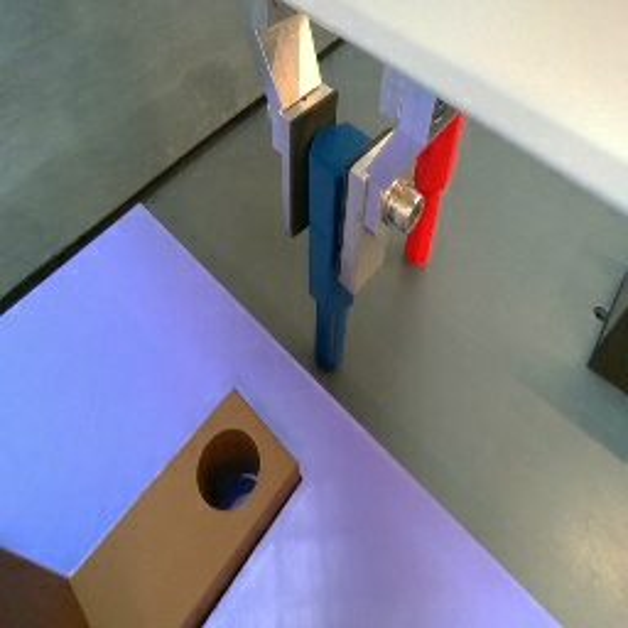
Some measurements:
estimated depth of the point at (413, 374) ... 20.1 centimetres
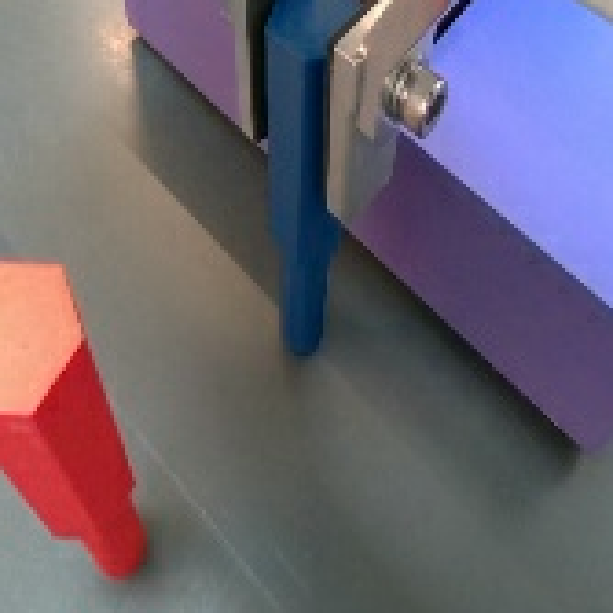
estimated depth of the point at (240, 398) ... 19.5 centimetres
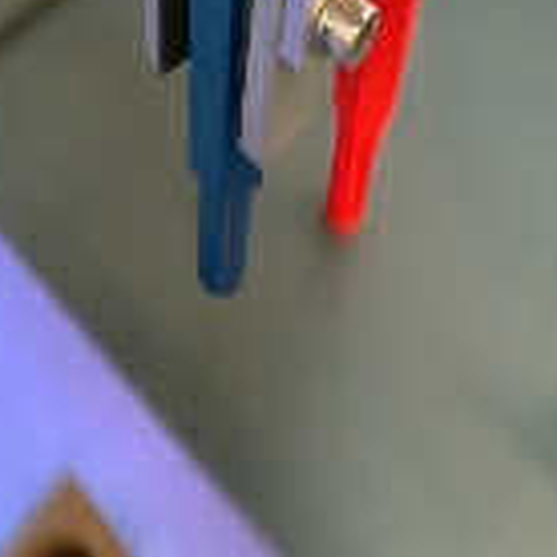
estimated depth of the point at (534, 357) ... 24.6 centimetres
